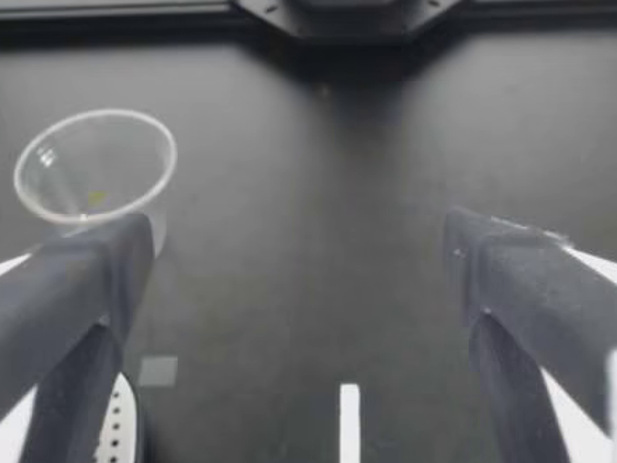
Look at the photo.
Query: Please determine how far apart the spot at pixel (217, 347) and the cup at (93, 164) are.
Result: 14.7 centimetres.
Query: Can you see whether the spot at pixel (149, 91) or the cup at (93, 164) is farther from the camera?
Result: The spot at pixel (149, 91).
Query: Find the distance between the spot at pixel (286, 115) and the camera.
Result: 62.4 centimetres.
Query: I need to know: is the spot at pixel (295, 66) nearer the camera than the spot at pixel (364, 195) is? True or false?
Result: False.
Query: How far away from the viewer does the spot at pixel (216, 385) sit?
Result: 48.7 centimetres.
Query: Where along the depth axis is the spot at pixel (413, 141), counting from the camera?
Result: 60.0 centimetres.
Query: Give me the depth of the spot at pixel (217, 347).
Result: 50.2 centimetres.
